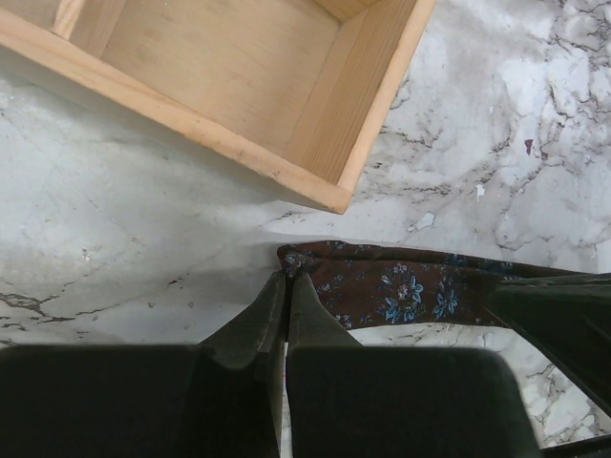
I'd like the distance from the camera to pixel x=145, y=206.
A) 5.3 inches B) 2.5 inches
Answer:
A
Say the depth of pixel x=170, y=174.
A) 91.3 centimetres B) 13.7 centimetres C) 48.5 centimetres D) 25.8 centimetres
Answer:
B
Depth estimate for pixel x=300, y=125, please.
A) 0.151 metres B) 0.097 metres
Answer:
A
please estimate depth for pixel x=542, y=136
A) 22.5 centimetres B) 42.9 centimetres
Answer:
A
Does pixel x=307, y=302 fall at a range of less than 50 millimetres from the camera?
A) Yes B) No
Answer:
B
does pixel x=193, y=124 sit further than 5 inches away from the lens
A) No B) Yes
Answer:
A
